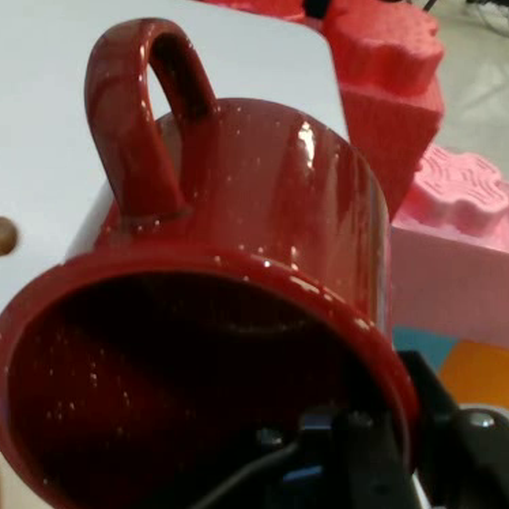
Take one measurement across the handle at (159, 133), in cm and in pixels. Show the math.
Actual span ≈ 3.5 cm
Edges: (120, 25), (185, 204)
Span in the image = √((185 − 120)² + (204 − 25)²) = 190 px
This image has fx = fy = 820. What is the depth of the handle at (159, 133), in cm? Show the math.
Distance from the camera = focal length × actual span ÷ span in the image = 820 × 3.5 ÷ 190 = 15.1 cm
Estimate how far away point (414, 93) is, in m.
0.86
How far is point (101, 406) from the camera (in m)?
0.20
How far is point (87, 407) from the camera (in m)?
0.20
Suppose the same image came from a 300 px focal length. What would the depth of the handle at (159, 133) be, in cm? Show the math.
Distance from the camera = focal length × actual span ÷ span in the image = 300 × 3.5 ÷ 190 = 5.5 cm
